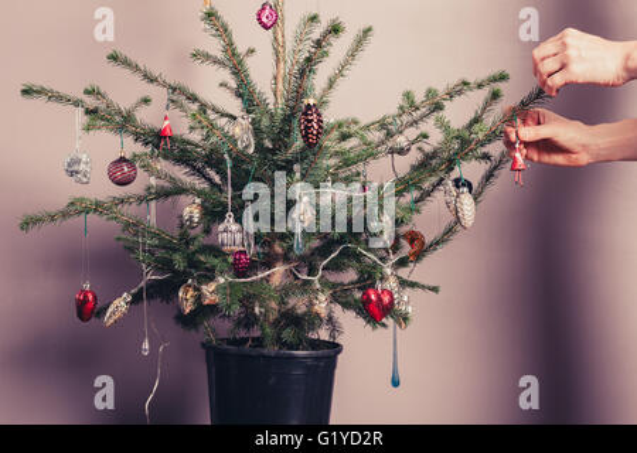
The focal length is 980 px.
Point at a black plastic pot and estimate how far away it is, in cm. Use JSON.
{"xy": [271, 385], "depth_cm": 142.2}
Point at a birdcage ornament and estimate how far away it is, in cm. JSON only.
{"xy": [230, 235], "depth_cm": 137.7}
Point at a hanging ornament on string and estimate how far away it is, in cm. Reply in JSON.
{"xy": [146, 275], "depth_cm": 154.1}
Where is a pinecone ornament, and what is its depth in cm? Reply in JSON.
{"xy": [310, 123], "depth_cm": 132.4}
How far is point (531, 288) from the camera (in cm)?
188.9
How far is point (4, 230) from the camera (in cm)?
178.6
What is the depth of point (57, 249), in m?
1.81
